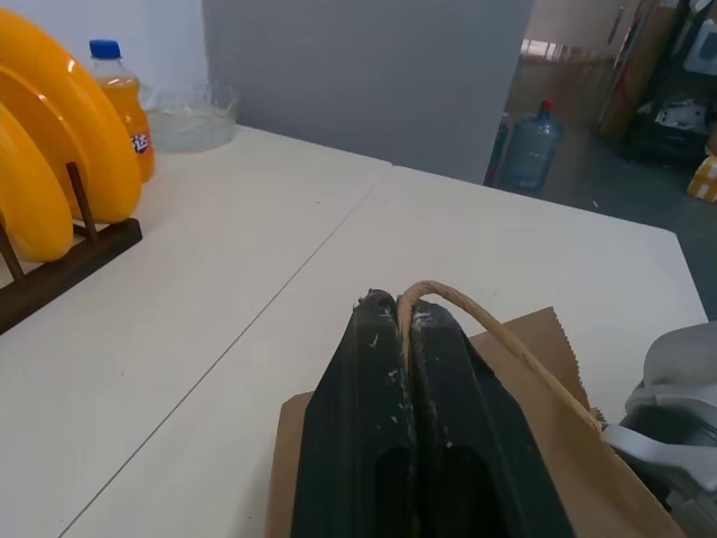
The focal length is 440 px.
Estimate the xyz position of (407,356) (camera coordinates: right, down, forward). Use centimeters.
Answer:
(0.8, 1.4, 7.4)

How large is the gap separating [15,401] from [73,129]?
21.0 cm

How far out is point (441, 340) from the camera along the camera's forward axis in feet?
0.245

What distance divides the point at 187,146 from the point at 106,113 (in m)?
0.331

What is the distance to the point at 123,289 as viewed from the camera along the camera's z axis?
0.402 metres

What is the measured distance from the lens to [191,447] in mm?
284

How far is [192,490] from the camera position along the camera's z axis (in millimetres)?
262

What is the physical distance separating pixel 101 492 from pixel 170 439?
0.046 metres

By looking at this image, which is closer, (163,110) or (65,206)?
(65,206)

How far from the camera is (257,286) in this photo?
1.383 ft

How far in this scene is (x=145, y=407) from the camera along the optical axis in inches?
11.99

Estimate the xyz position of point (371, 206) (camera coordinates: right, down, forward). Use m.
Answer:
(0.013, -0.084, 0.575)

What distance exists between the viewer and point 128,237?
0.450 meters

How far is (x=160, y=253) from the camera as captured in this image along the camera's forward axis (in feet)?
1.483

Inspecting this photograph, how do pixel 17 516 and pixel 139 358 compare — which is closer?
pixel 17 516

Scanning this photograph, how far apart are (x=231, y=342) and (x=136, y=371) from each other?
0.237 ft

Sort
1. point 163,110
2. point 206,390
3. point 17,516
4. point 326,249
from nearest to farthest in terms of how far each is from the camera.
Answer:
point 17,516 < point 206,390 < point 326,249 < point 163,110
